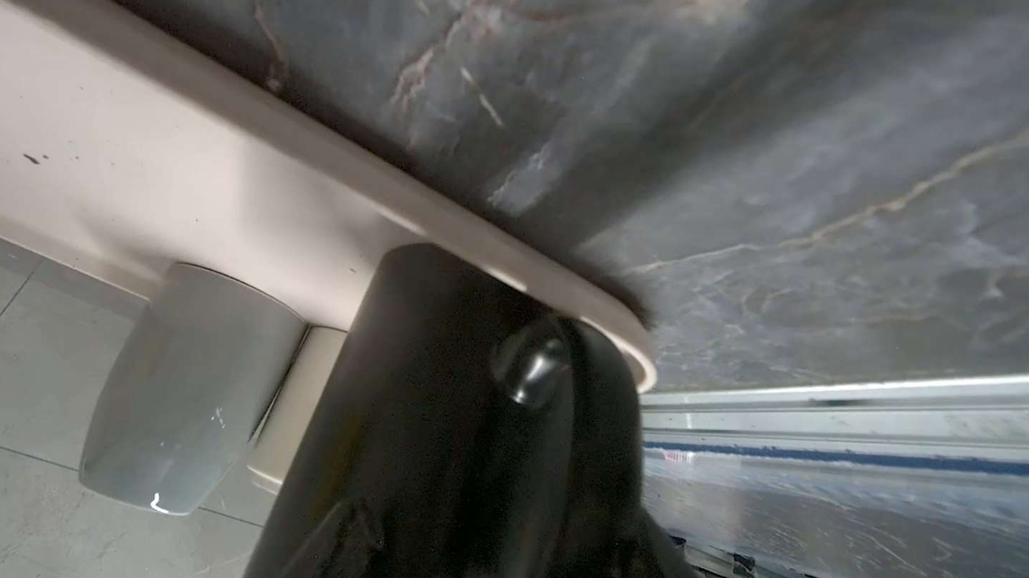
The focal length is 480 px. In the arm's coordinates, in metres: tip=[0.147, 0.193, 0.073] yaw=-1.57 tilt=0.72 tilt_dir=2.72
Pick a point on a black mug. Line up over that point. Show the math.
Black mug: pixel (427, 416)
Spot straight below the gripper: (484, 526)
Offset right in the image: about -0.020 m
Offset up in the image: about -0.010 m (measured in the arm's xy plane; from this camera angle, the point appears above the landing spot)
Image right, in the arm's axes = (cos(yaw), sin(yaw)) = (cos(-1.57), sin(-1.57)) = (0.001, -1.000)
Image up, in the arm's axes = (-sin(yaw), cos(yaw)) = (1.000, 0.001)
Move = offset right * image right + offset up * image up = -0.020 * (0.001, -1.000) + (-0.010) * (1.000, 0.001) = (-0.010, 0.020) m
Goal = tip + move = (0.147, 0.193) + (-0.010, 0.020) = (0.137, 0.213) m
Distance to move = sqrt((-0.010)^2 + 0.020^2) = 0.022 m
Lined up already (within 0.02 m)? 0.022 >= 0.02, so no
